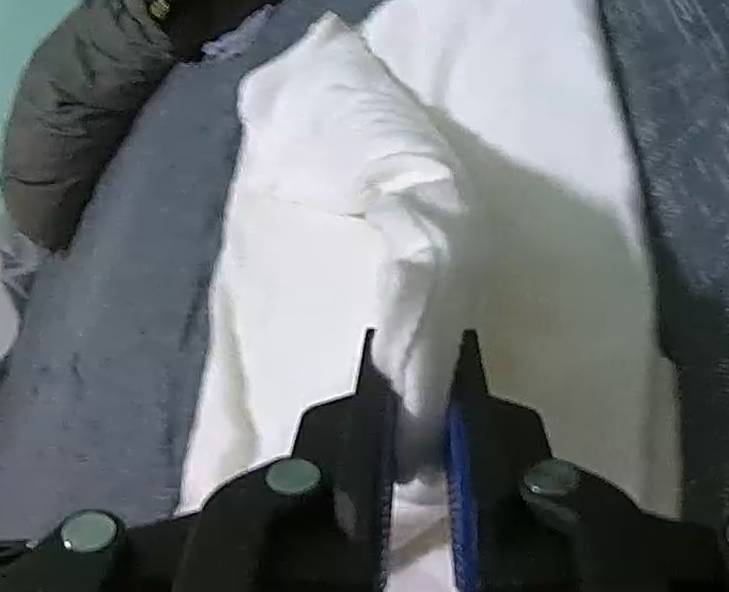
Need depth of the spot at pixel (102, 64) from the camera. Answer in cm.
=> 97 centimeters
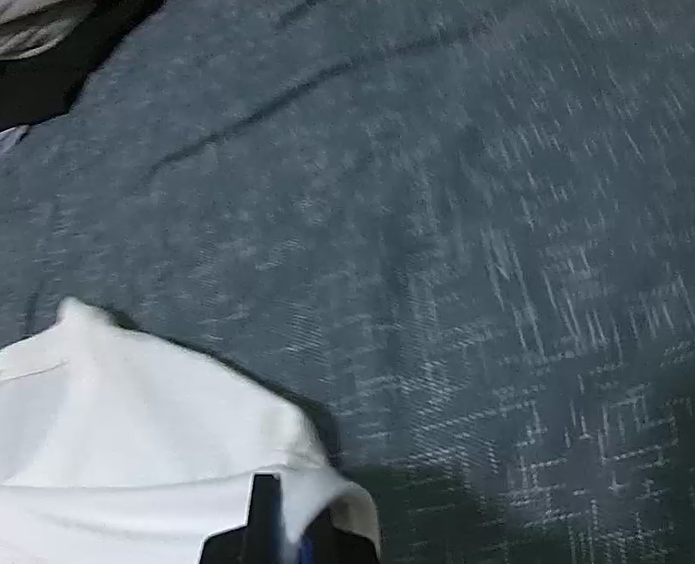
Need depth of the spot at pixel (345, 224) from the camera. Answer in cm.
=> 20 centimeters
